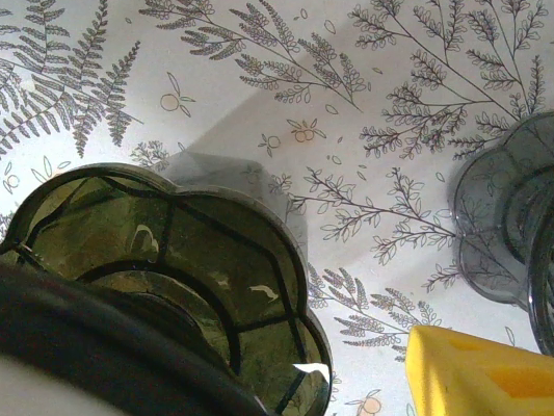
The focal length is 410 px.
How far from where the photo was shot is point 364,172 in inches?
7.59

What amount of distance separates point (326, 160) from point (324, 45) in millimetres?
53

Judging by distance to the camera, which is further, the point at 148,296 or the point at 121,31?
the point at 121,31

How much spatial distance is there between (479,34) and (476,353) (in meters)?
0.158

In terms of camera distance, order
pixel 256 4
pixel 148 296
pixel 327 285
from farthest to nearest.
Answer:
pixel 327 285 > pixel 256 4 > pixel 148 296

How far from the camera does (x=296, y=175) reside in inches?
7.64

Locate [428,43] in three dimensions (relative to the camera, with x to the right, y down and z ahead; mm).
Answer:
(69, -75, 181)

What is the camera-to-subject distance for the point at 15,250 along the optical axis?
10.0cm

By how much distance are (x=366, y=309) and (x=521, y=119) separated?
0.117 metres

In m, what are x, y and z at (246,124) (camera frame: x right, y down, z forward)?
(-0.014, -0.039, 0.190)

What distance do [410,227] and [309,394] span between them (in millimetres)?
116

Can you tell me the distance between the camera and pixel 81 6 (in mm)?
181

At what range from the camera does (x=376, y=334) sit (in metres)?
0.209

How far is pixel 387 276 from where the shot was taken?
7.98 inches

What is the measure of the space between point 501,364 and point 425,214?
0.428 ft

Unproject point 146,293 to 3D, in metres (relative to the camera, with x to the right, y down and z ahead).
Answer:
(-0.032, 0.021, 0.099)

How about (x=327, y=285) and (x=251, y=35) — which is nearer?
(x=251, y=35)

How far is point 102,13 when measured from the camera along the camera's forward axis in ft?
0.596

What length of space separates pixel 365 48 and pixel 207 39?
0.238 ft

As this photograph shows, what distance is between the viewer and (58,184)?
9.6cm

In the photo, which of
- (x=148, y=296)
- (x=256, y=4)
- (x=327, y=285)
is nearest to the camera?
(x=148, y=296)

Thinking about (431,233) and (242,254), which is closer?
(242,254)

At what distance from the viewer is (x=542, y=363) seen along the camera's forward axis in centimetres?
7.2
